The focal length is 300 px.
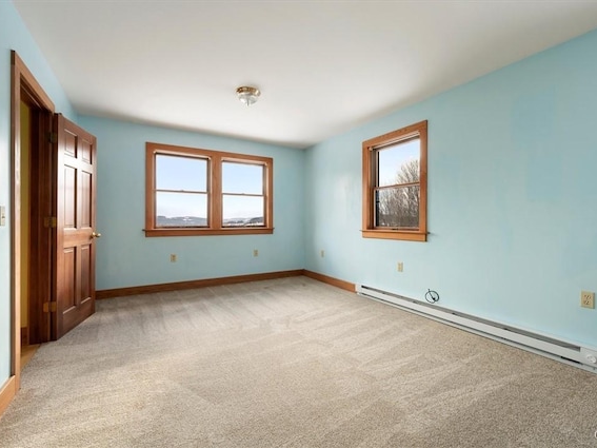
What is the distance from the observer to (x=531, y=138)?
2486 millimetres

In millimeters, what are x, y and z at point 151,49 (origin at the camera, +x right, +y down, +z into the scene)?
(-1186, -1406, 2418)

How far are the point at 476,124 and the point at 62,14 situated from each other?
345 centimetres

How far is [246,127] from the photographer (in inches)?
173

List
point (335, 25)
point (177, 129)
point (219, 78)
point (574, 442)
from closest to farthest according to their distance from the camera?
point (574, 442), point (335, 25), point (219, 78), point (177, 129)

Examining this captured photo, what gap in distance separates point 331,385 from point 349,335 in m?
0.87

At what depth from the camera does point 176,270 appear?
4568 mm

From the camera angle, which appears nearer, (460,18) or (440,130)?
(460,18)

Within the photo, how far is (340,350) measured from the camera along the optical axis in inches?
96.4

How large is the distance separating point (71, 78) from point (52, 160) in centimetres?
87

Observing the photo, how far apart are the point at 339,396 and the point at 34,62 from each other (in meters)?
3.23

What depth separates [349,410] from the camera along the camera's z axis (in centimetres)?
167

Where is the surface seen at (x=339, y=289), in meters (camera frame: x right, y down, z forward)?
(0.63, 1.00, 4.61)

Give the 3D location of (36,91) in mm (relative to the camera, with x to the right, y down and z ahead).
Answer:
(-1978, -1001, 2272)

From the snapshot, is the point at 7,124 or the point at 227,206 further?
the point at 227,206

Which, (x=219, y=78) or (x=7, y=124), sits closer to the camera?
(x=7, y=124)

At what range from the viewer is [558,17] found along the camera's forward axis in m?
2.02

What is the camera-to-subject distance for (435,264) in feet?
10.8

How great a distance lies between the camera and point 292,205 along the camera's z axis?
563cm

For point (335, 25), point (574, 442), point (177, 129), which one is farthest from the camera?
point (177, 129)

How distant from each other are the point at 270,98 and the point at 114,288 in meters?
3.28

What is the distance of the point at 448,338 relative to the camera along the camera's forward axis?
269 centimetres

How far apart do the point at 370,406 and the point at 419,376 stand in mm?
527
